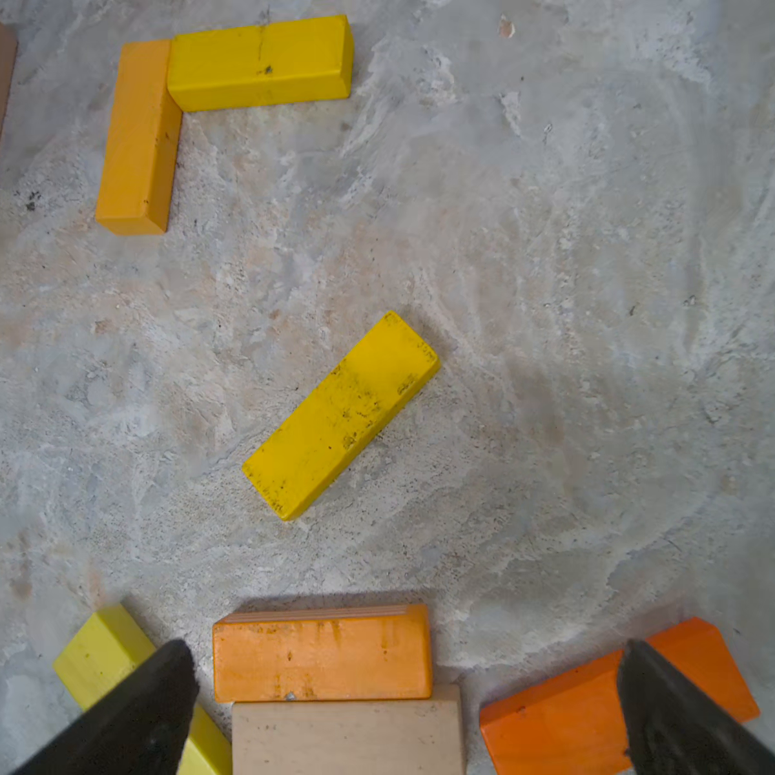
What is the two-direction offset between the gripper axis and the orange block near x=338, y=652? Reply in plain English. The alignment correction needed for the orange block near x=338, y=652 in the gripper's own frame is 1.0 inches left and 2.7 inches down.
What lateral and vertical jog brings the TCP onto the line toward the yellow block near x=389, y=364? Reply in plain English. Move the gripper 0.2 inches left and 0.9 inches up.
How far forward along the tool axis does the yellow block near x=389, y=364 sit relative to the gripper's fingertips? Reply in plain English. It's 4.2 inches.
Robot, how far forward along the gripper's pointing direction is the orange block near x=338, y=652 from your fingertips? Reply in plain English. Still 2.0 inches.
